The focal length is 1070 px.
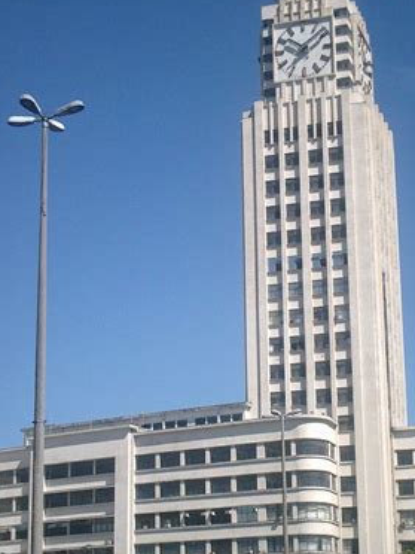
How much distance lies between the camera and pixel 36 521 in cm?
2196

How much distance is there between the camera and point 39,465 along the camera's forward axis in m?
22.3

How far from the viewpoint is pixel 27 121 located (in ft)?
78.2

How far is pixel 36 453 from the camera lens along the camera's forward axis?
879 inches
